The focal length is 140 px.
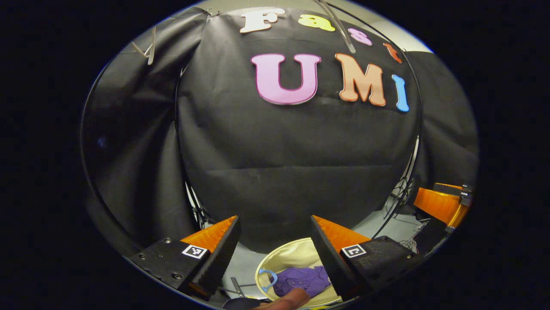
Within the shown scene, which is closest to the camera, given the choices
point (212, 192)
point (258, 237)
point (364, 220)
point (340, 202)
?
point (212, 192)

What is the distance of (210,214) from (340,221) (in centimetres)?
78.7

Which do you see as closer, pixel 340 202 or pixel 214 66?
pixel 214 66

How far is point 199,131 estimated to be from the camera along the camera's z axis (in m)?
0.486

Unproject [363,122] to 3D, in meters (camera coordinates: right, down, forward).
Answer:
(0.416, -0.187, 0.528)

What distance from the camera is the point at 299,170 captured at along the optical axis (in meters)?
0.581

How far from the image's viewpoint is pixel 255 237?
72.7 centimetres

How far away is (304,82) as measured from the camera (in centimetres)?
47.4

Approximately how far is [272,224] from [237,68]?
0.896 metres

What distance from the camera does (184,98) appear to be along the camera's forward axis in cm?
43.2

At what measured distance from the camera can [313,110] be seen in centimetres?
51.1

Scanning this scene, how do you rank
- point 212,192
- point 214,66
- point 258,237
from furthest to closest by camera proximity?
point 258,237, point 212,192, point 214,66

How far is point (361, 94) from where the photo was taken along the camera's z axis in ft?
1.574

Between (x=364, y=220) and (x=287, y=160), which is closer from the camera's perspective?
(x=287, y=160)

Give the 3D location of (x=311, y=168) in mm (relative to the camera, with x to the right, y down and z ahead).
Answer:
(162, 59, 584)

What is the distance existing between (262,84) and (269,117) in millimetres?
158

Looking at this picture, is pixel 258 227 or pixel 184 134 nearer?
pixel 184 134

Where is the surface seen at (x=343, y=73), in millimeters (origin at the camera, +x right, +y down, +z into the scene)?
(308, -422, 443)

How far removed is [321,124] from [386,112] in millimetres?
410

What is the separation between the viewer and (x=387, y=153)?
0.545 meters

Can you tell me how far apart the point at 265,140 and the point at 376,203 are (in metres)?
0.848

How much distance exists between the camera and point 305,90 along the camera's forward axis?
1.590 feet

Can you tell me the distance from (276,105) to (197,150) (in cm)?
38.3
